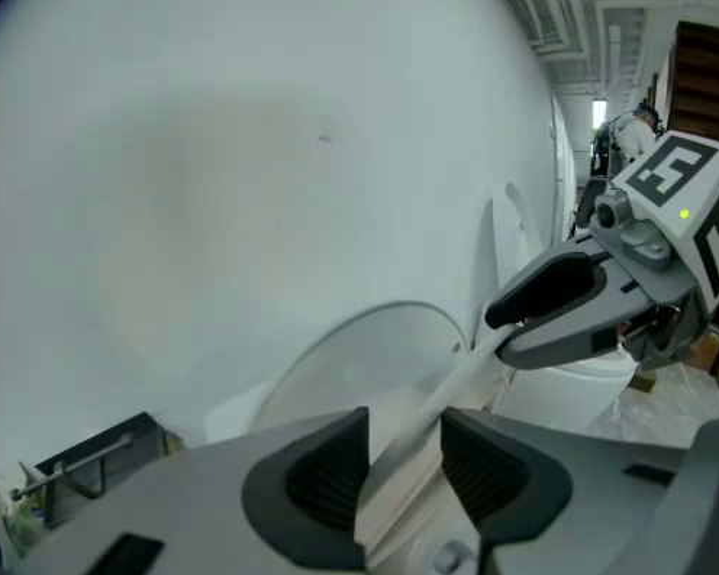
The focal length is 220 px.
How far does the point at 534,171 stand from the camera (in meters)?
1.139

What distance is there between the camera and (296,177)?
345 millimetres

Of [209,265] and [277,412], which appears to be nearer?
[277,412]

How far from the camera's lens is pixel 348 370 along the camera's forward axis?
18.1 cm

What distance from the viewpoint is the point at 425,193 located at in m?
0.527

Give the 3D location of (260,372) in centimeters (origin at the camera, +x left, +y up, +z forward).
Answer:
(17.8, -14.7, 36.2)

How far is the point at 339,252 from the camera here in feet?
1.371

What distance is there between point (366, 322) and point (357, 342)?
0.019 metres

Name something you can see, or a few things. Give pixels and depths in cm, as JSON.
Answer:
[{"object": "upright lid", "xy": [358, 362], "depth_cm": 18.6}]

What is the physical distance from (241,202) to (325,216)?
14.1 cm

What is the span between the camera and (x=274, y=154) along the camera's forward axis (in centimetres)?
31.7

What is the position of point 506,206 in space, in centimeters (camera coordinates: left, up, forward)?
(-57.9, 34.1, 73.2)

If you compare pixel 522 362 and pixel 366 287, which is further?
pixel 366 287

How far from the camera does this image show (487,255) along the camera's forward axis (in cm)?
81.6

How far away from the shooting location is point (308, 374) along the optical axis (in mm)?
161

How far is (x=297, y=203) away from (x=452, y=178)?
1.581 feet

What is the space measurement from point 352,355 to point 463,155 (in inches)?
28.44

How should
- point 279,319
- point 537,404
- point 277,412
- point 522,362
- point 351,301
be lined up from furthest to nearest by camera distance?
1. point 537,404
2. point 351,301
3. point 279,319
4. point 277,412
5. point 522,362
